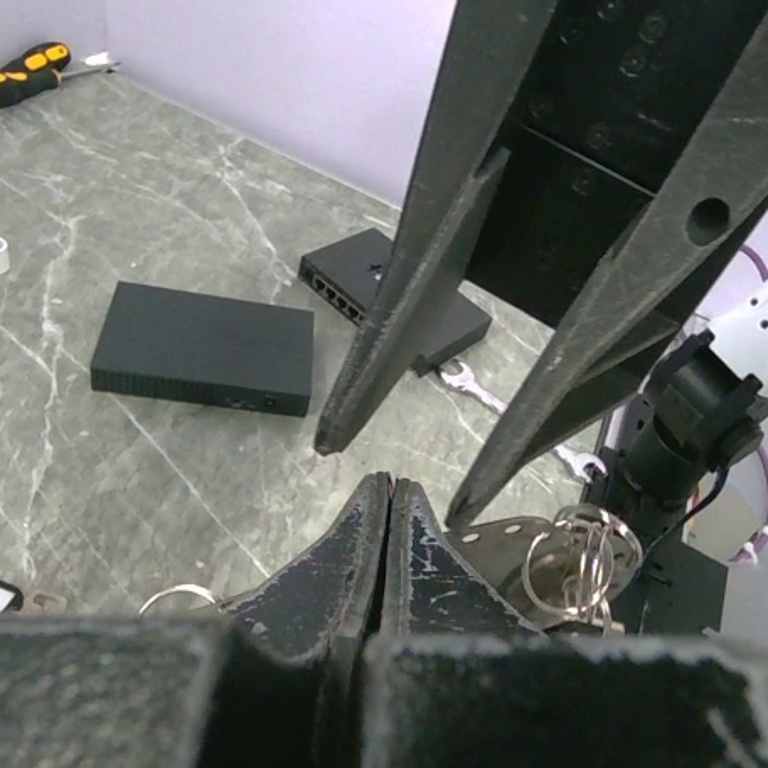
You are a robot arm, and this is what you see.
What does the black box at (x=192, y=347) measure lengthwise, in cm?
15.5
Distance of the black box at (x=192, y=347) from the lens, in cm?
55.4
